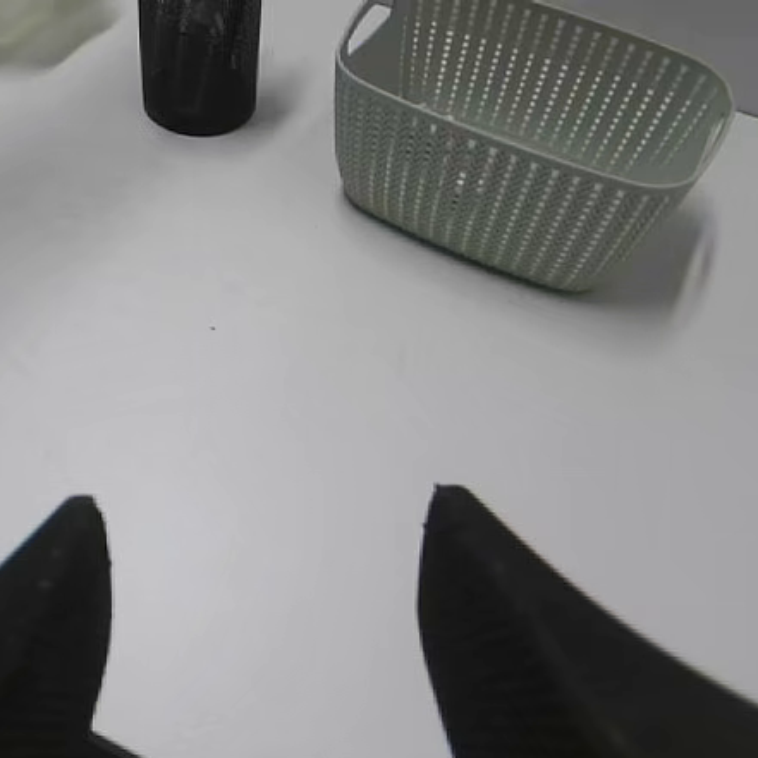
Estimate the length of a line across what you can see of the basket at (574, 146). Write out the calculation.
Real size: about 18.7 cm
Opposite edges: (338, 69), (683, 195)
Apparent size = sqrt((683 - 338)^2 + (195 - 69)^2) = 367 px
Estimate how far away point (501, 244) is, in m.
0.473
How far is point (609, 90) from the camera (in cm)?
52.4
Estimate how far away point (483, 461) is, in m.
0.411
